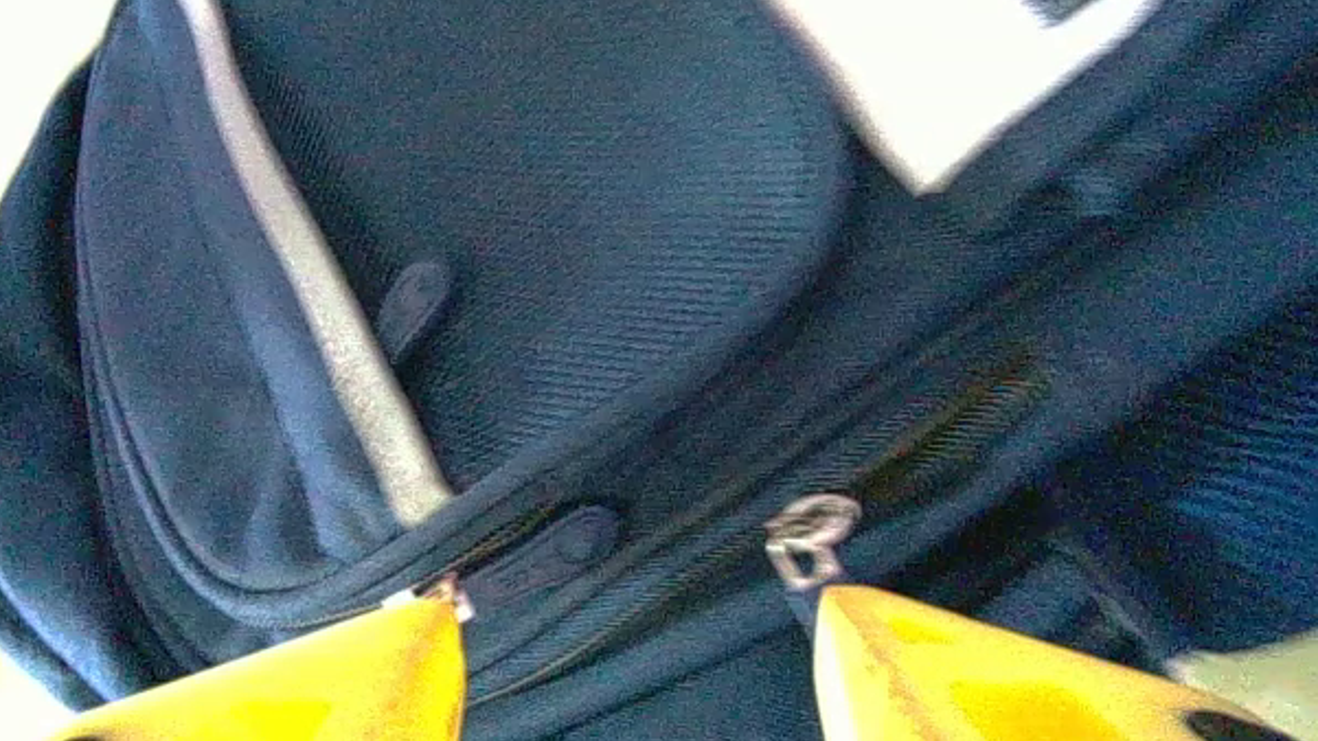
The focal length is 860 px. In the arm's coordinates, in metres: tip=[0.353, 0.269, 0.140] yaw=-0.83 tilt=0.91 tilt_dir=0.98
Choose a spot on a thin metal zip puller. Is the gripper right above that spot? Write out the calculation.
Thin metal zip puller: pixel (814, 527)
Spot straight below the gripper: (745, 657)
Offset right in the image ≈ 0.015 m
Offset up in the image ≈ 0.020 m
Image right, in the arm's axes = (cos(yaw), sin(yaw)) = (cos(-0.83), sin(-0.83)) = (0.675, -0.738)
Image up, in the arm's axes = (-sin(yaw), cos(yaw)) = (0.738, 0.675)
Move = offset right × image right + offset up × image up = 0.015 × (0.675, -0.738) + 0.020 × (0.738, 0.675) = (0.025, 0.002) m
New position = tip + move = (0.353, 0.269) + (0.025, 0.002) = (0.378, 0.271) m
Length of the move = √(0.025² + 0.002²) = 0.025 m
Lined up (within 0.02 m)? 0.025 ≥ 0.02, so no
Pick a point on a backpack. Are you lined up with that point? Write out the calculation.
Backpack: pixel (444, 237)
Spot straight below the gripper: (745, 657)
Offset right in the image ≈ -0.050 m
Offset up in the image ≈ 0.078 m
Image right, in the arm's axes = (cos(yaw), sin(yaw)) = (cos(-0.83), sin(-0.83)) = (0.675, -0.738)
Image up, in the arm's axes = (-sin(yaw), cos(yaw)) = (0.738, 0.675)
Move = offset right × image right + offset up × image up = -0.050 × (0.675, -0.738) + 0.078 × (0.738, 0.675) = (0.024, 0.090) m
New position = tip + move = (0.353, 0.269) + (0.024, 0.090) = (0.377, 0.359) m
Length of the move = √(0.024² + 0.090²) = 0.093 m
Lined up (within 0.02 m)? 0.093 ≥ 0.02, so no
